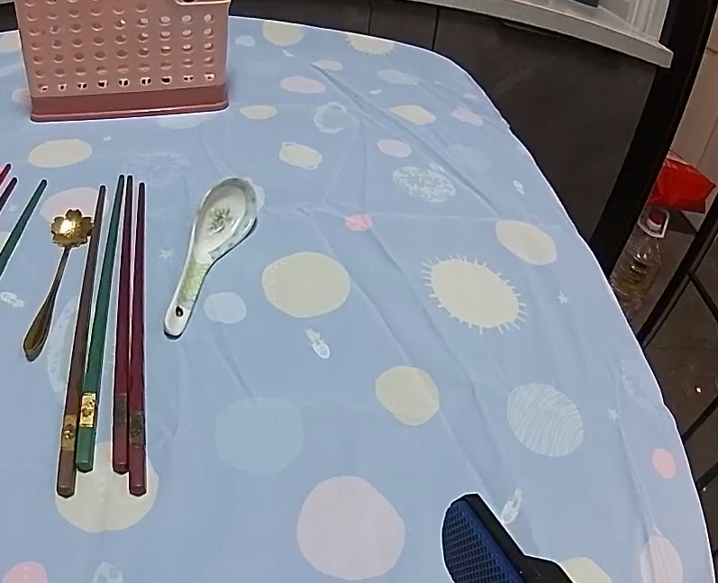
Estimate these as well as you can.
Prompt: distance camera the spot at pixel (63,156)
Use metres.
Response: 0.393 m.

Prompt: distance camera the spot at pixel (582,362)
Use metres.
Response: 0.327 m.

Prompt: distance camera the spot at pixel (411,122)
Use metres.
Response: 0.521 m.

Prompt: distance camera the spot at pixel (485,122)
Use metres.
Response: 0.566 m.

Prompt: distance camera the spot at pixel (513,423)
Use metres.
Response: 0.281 m.

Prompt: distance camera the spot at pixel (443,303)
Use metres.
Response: 0.338 m.

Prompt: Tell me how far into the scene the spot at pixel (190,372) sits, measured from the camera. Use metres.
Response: 0.264 m.

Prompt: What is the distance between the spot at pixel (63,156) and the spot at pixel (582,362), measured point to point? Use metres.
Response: 0.406 m.

